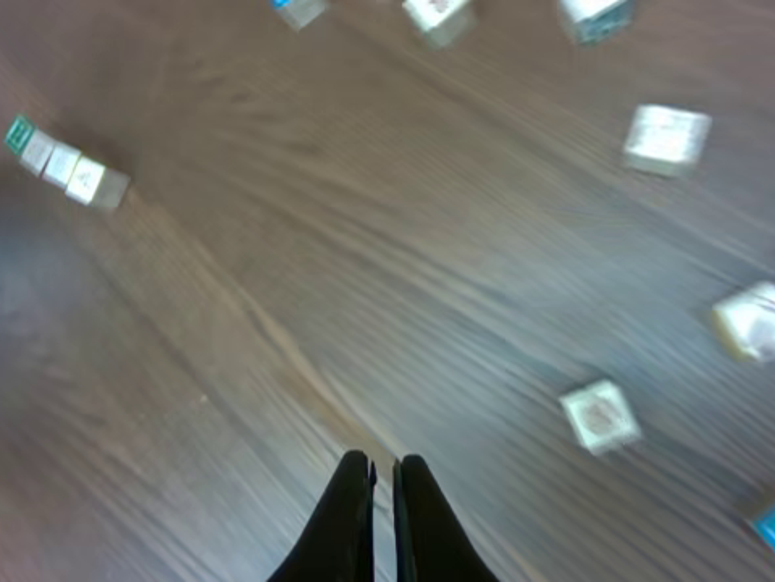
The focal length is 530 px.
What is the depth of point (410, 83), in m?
0.38
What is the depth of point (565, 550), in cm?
30.8
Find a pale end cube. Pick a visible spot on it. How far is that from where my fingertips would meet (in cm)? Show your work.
Where the fingertips would meet: pixel (396, 481), depth ≈ 9.5 cm
Pale end cube: pixel (598, 409), depth ≈ 28.5 cm
Ahead = object depth − fingertip depth = 28.5 − 9.5 = 19.0 cm
Right of the fingertips ≈ 11.0 cm
Down from the fingertips ≈ 3.1 cm
Distance = √(ahead² + right² + down²) = √(19.0² + 11.0² + 3.1²) = 22.2 cm
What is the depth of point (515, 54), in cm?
35.5
